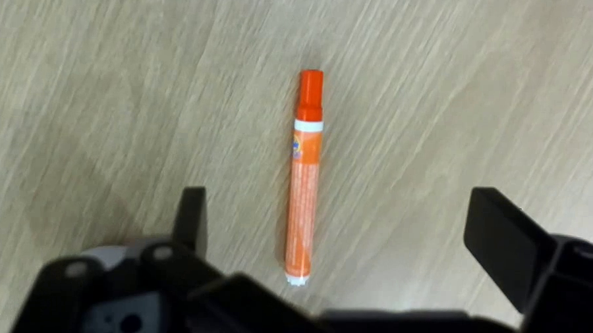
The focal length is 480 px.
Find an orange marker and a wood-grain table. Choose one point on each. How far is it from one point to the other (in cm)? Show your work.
Orange marker: at (304, 194), depth ≈ 27.8 cm
Wood-grain table: at (82, 43), depth ≈ 25.7 cm
Offset in the image plane ≈ 14.6 cm
Depth offset = 27.8 - 25.7 = 2.1 cm
Distance = sqrt(offset in the image plane^2 + depth offset^2) = sqrt(14.6^2 + 2.1^2) = 14.8 cm
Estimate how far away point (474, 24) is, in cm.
27.7
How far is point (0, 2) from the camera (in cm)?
24.7
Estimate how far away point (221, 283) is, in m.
0.097
